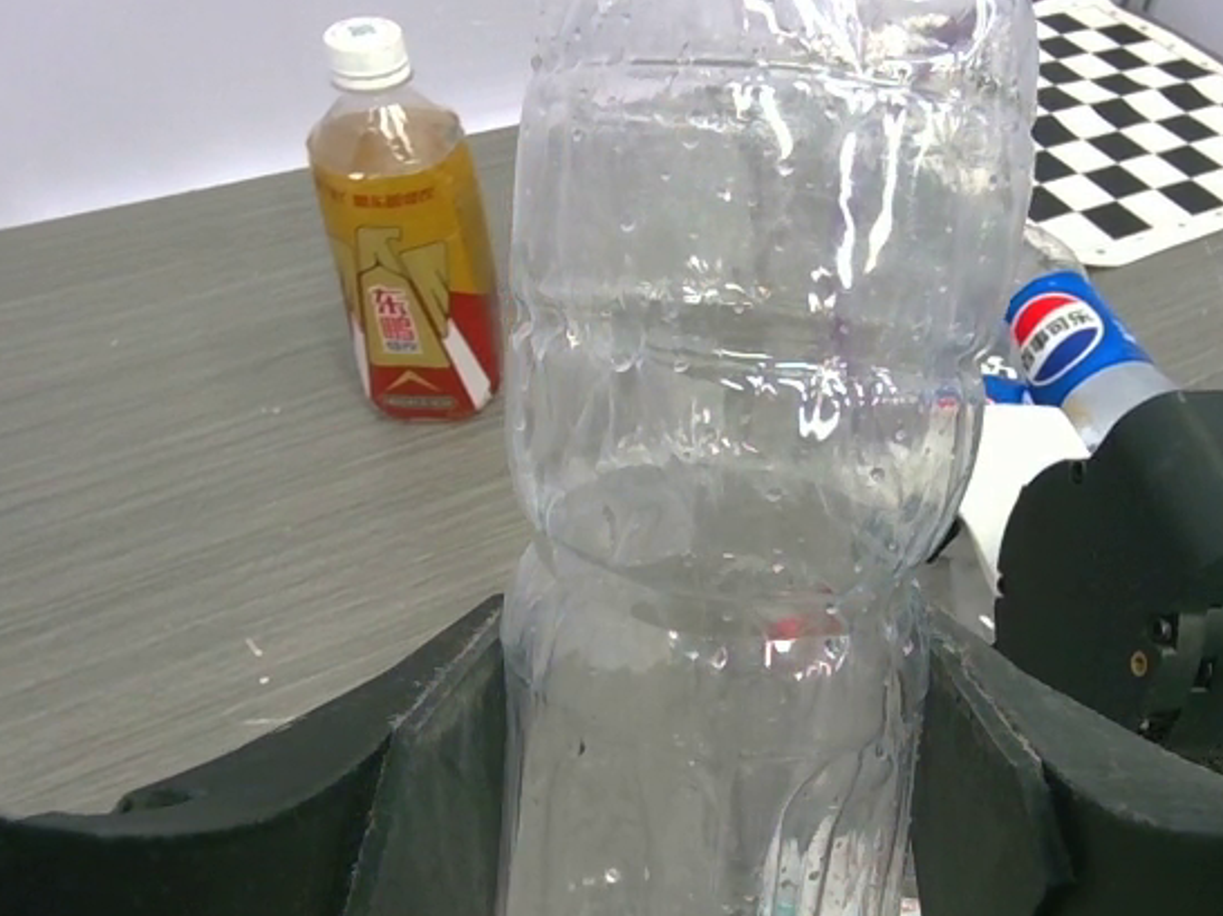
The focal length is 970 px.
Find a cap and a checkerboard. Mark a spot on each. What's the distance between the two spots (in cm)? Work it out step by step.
Cap: pixel (370, 66), depth ≈ 37.5 cm
Checkerboard: pixel (1174, 155), depth ≈ 71.8 cm
Gap across the image ≈ 48.3 cm
Depth gap = 71.8 - 37.5 = 34.3 cm
Distance = √(gap across the image² + depth gap²) = √(48.3² + 34.3²) = 59.2 cm
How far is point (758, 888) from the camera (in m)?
0.107
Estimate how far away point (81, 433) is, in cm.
47.6
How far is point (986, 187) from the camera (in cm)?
9.9
